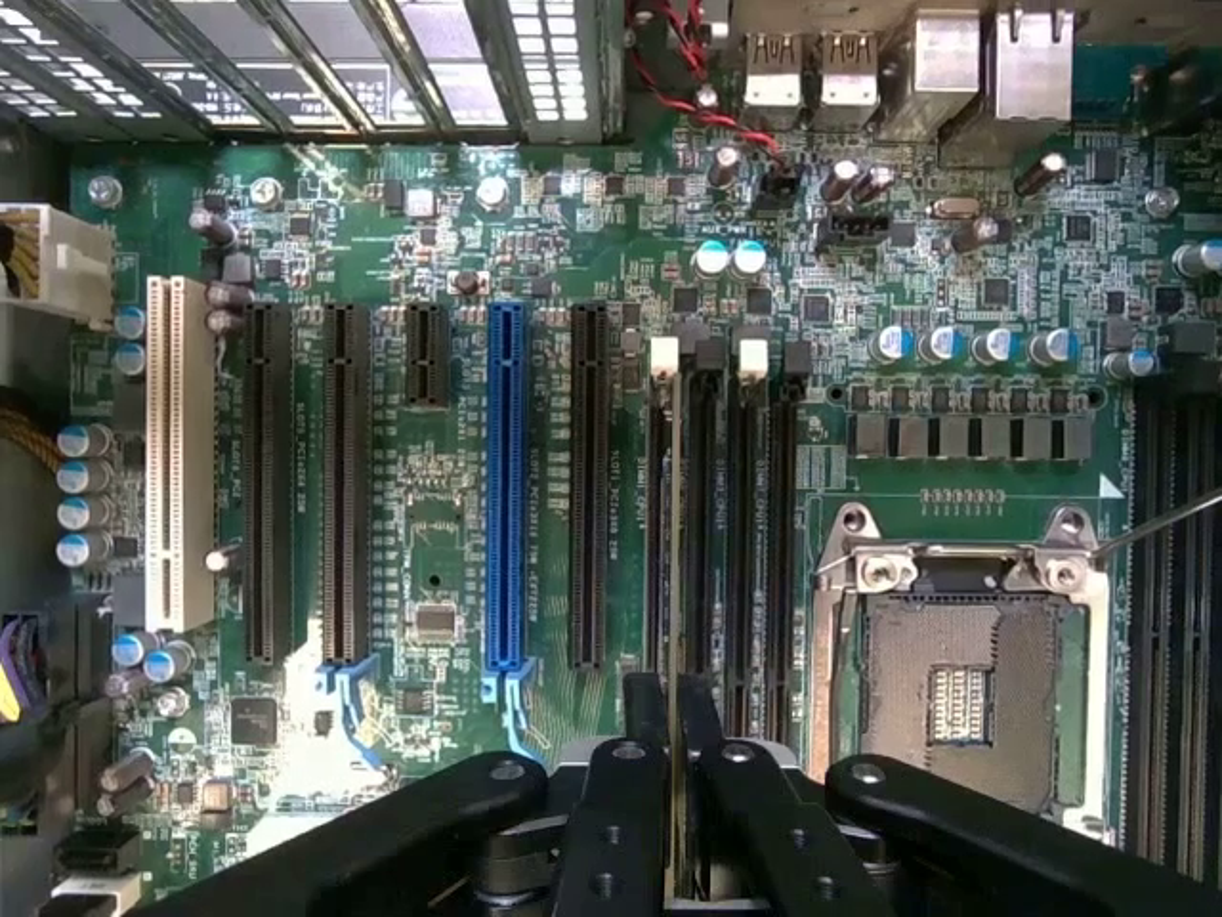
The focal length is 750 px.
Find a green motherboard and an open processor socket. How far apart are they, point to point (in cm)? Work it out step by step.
Green motherboard: pixel (459, 535), depth ≈ 19.4 cm
Open processor socket: pixel (961, 679), depth ≈ 19.1 cm
Difference across the image ≈ 13.4 cm
Depth difference = 19.4 − 19.1 = 0.3 cm
Total distance = √(difference across the image² + depth difference²) = √(13.4² + 0.3²) = 13.4 cm
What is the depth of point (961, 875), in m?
0.088
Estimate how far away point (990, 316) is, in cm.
19.1
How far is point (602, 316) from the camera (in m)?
0.183
